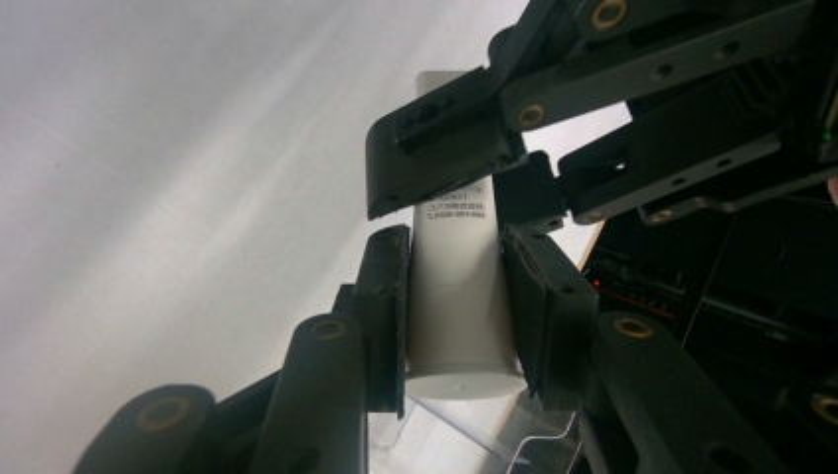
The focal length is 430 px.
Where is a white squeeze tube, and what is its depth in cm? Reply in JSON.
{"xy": [461, 340], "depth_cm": 7.5}
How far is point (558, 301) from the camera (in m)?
0.066
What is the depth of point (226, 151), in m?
0.139
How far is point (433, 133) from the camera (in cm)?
9.7
